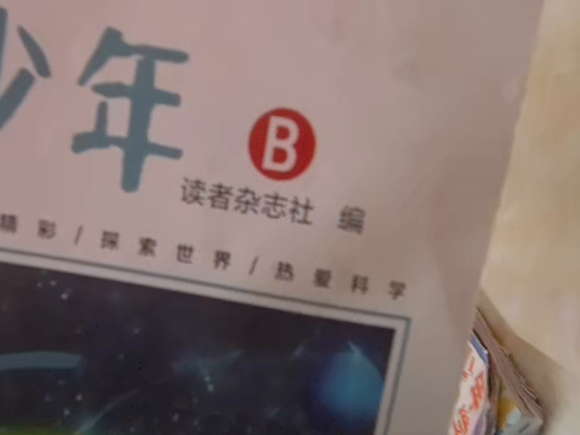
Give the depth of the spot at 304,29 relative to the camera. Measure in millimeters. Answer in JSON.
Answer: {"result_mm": 93}
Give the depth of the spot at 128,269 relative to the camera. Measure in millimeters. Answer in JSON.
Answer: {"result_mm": 93}
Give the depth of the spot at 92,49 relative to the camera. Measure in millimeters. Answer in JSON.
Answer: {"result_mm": 87}
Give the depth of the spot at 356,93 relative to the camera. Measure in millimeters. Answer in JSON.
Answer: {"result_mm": 96}
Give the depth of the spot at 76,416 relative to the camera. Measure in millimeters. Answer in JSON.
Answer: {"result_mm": 96}
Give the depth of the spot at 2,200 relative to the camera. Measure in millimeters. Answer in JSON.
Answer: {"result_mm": 87}
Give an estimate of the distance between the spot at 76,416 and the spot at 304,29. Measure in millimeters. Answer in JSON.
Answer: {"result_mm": 72}
